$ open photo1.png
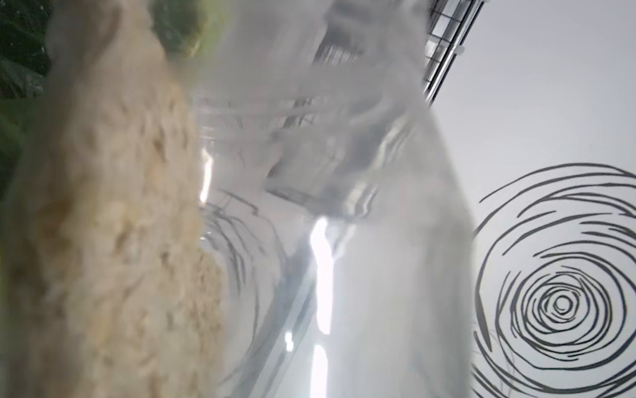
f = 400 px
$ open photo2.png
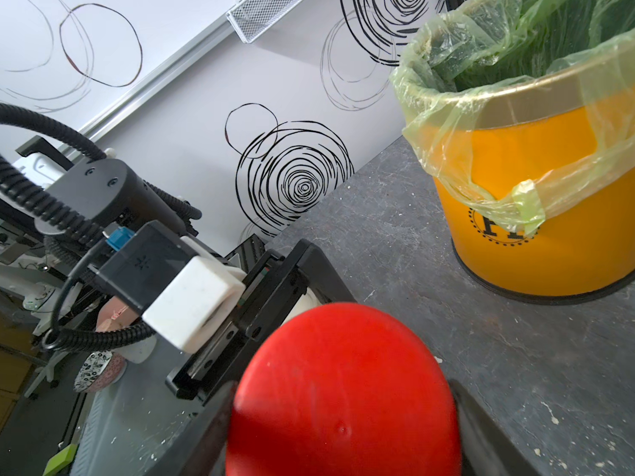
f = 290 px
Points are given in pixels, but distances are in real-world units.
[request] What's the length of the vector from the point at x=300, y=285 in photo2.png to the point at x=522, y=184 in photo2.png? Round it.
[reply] ~19 cm
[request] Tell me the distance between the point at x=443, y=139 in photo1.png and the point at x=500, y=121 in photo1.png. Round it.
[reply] ~6 cm
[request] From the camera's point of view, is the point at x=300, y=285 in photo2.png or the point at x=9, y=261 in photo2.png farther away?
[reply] the point at x=9, y=261 in photo2.png
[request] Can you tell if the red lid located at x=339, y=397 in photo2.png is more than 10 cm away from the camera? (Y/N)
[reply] N
